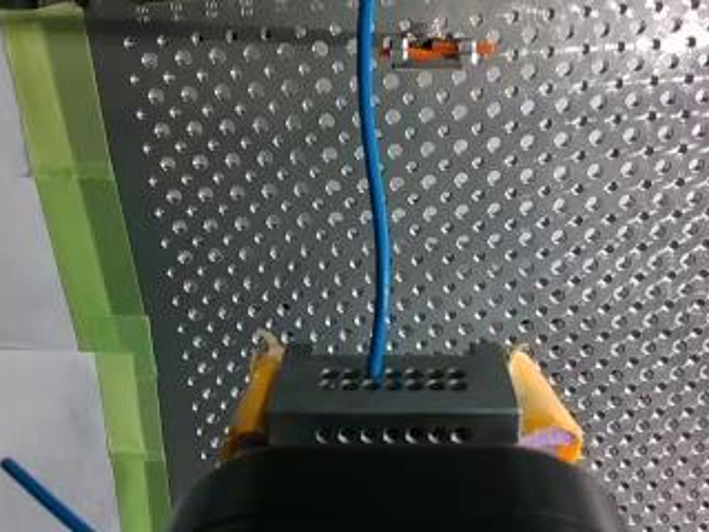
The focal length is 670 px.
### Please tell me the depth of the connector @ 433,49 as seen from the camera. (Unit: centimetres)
Approximately 23.9 centimetres.

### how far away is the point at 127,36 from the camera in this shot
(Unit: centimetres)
Roughly 39.6 centimetres from the viewpoint.

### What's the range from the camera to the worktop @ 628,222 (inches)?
16.2 inches or so.

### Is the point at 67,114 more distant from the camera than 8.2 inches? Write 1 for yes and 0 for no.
1

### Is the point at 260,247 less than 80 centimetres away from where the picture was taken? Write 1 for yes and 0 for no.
1

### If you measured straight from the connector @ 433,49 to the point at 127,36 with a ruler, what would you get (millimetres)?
I'd say 229 millimetres.

